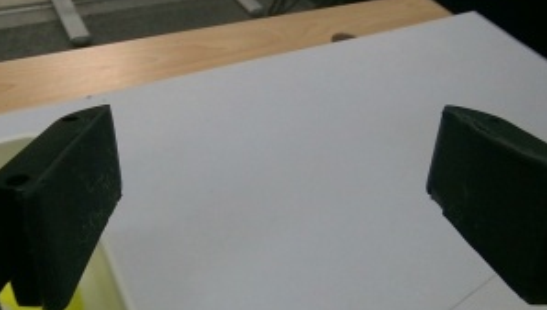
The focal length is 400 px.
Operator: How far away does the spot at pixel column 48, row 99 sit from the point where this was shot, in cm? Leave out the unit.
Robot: 36.1
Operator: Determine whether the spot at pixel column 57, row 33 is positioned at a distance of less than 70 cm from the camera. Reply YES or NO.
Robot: NO
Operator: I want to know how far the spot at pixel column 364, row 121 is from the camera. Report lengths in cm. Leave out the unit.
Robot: 40.6
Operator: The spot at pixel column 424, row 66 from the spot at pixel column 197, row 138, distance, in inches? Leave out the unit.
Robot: 12.5
